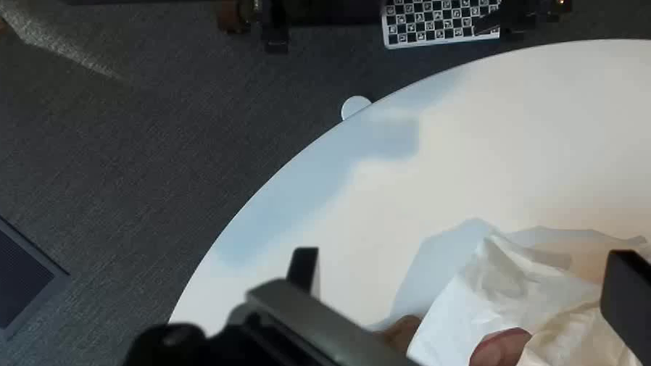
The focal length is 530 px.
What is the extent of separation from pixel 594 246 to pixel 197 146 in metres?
1.14

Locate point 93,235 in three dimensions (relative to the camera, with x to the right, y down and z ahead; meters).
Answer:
(-0.650, 0.150, 1.544)

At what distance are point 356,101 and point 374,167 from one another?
2.990 feet

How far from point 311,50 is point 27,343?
3.898 ft

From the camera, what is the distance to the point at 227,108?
145.1 centimetres

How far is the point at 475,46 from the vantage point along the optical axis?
4.539 feet

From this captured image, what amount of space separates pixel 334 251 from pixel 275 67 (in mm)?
960

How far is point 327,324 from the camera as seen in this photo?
9.8 centimetres

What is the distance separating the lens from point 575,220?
533mm

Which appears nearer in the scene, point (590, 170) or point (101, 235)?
point (590, 170)

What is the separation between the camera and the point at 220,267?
1.850ft

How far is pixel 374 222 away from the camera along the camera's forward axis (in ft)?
1.79

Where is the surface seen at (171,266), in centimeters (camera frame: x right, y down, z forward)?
(-43.6, 23.8, 154.4)

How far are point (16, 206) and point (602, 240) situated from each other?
152.4 centimetres

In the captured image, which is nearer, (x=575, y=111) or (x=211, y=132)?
(x=575, y=111)

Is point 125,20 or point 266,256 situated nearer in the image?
point 266,256

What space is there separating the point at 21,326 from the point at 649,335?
5.950ft

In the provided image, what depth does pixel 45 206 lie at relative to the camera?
5.043 ft

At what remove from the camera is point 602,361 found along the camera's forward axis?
1.190ft

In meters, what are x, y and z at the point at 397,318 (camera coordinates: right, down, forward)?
(0.078, 0.146, 0.567)

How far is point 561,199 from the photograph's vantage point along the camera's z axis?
53.0cm
